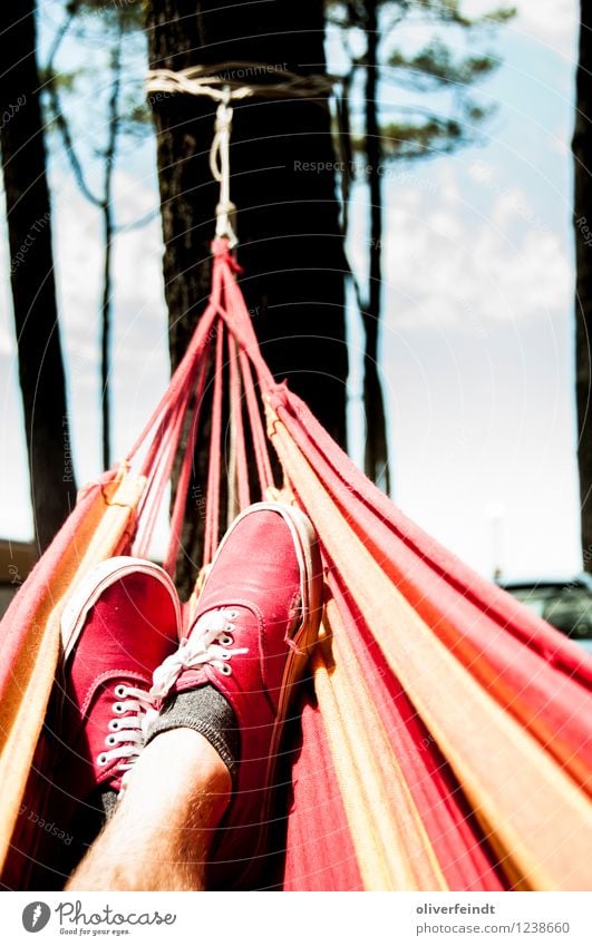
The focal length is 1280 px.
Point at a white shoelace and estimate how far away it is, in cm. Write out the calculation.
Position in the image: (126, 728)
Opposite edges: (119, 793), (135, 686)
Size in the image = √((135 − 119)² + (793 − 686)²) = 108 px
Real size ≈ 8.0 cm
Depth = focal length × real size / size in the image = 1280 × 8.0 / 108 = 94.8 cm
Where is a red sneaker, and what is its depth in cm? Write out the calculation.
Position in the image: (252, 660)
Opposite edges: (232, 884), (265, 503)
Size in the image = √((265 − 232)² + (884 − 503)²) = 382 px
Real size ≈ 28.9 cm
Depth = focal length × real size / size in the image = 1280 × 28.9 / 382 = 96.8 cm
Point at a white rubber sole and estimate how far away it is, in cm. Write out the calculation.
Position in the image: (299, 640)
Opposite edges: (242, 887), (299, 509)
Size in the image = √((299 − 242)² + (887 − 509)²) = 382 px
Real size ≈ 29.8 cm
Depth = focal length × real size / size in the image = 1280 × 29.8 / 382 = 99.9 cm
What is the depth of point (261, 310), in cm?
127.3
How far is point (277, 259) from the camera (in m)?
1.283
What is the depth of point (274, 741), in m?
0.915
